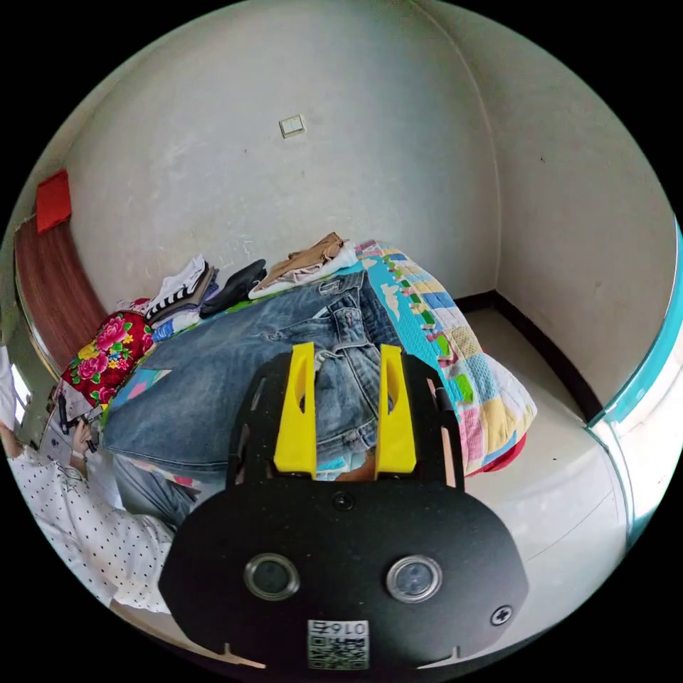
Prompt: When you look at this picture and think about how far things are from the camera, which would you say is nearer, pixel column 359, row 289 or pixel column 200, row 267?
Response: Pixel column 359, row 289.

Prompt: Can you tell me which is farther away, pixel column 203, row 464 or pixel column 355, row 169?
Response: Pixel column 355, row 169.

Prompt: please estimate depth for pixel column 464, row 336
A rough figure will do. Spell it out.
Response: Thirteen inches.

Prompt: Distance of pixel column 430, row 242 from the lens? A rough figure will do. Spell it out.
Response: Forty-two inches.

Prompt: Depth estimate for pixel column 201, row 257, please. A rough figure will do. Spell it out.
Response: Thirty-seven inches.

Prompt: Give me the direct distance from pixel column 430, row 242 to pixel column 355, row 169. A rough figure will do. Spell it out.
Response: Twenty-four inches.

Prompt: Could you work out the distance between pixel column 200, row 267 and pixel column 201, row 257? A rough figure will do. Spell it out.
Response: Four inches.

